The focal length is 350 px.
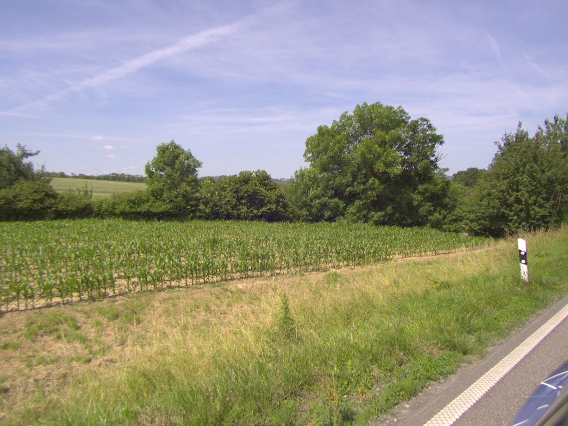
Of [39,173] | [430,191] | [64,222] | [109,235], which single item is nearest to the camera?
[109,235]

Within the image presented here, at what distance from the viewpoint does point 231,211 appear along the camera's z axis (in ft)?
91.8

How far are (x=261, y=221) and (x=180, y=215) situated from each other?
6415mm

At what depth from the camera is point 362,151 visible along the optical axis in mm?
30254

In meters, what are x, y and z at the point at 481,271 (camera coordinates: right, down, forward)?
(5.23, 1.48, 9.60)

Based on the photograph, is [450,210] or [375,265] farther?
[450,210]

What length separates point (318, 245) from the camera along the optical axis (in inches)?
589

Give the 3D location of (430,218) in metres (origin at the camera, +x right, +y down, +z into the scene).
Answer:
(13.92, 0.54, 34.13)

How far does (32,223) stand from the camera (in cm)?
1926

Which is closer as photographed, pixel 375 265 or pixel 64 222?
pixel 375 265

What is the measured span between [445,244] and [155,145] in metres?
21.4

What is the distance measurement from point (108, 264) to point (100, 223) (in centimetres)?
1377

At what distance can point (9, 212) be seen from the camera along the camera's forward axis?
874 inches

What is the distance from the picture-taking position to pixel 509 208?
26966 millimetres

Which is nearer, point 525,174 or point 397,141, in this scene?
point 525,174

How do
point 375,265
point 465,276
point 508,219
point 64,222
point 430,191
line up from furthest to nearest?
1. point 430,191
2. point 508,219
3. point 64,222
4. point 375,265
5. point 465,276

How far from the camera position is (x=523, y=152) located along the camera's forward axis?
2920 cm

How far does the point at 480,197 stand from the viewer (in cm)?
3016

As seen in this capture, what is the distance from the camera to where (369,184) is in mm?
30990

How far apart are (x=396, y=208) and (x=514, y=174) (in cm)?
968

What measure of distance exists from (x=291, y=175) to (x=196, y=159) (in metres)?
9.24

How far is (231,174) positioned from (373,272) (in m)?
18.0

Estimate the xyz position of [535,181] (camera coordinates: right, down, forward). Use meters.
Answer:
(17.80, -2.18, 25.76)
